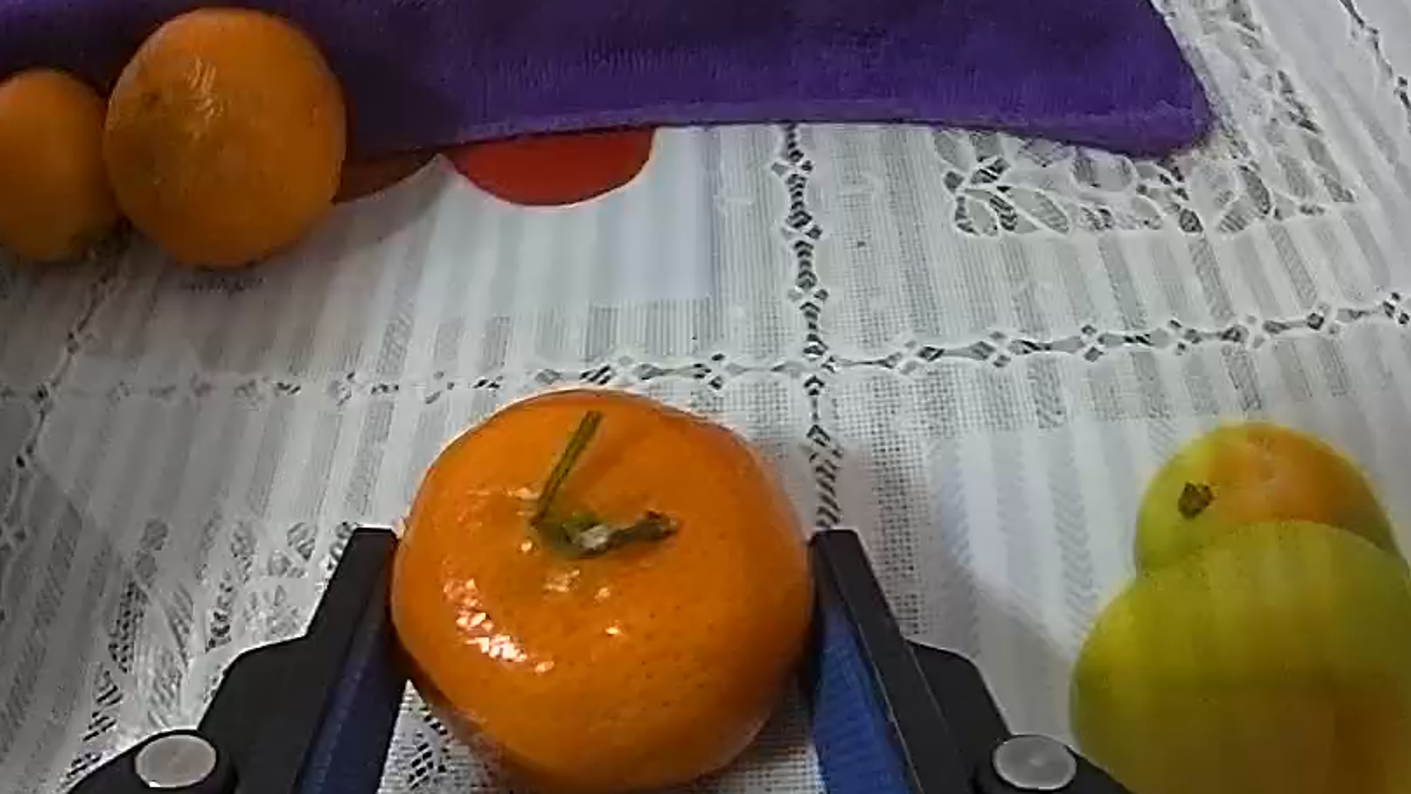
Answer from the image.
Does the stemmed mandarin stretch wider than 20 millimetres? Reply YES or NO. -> YES
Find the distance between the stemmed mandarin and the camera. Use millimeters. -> 93 millimetres
